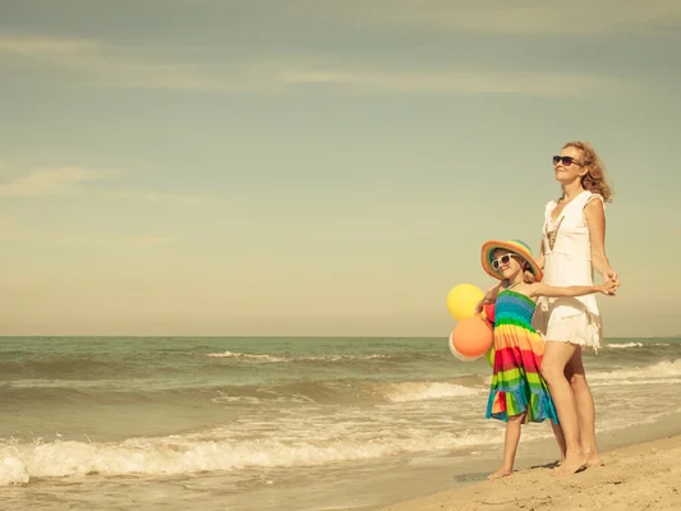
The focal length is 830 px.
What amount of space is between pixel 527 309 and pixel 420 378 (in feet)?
58.6

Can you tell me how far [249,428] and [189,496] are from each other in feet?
15.7

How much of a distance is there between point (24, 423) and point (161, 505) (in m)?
6.26

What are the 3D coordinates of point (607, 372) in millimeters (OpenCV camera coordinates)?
(8698, 3810, 27267)

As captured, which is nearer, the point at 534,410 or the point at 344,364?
the point at 534,410

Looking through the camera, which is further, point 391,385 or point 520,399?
point 391,385

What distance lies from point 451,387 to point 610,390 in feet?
12.3

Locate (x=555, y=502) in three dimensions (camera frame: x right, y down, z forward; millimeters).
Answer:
(1181, 1360, 4600)

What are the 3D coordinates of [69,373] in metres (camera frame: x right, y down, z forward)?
(-7.29, 3.18, 22.28)

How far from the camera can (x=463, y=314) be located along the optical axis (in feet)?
20.2

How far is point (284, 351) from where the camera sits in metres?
48.1

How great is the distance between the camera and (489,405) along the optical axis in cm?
589

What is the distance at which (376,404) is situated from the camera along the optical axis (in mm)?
16609

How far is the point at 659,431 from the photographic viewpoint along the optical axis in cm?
1038

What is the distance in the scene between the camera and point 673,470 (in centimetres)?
492

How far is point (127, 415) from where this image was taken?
1357cm

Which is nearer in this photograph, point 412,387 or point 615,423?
point 615,423

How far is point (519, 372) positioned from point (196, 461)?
4283mm

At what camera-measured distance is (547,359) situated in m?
5.36

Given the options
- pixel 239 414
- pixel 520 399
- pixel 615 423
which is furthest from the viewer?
pixel 239 414

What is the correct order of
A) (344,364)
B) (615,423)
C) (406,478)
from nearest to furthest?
1. (406,478)
2. (615,423)
3. (344,364)

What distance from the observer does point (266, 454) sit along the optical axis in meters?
9.08

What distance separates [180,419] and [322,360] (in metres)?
17.8
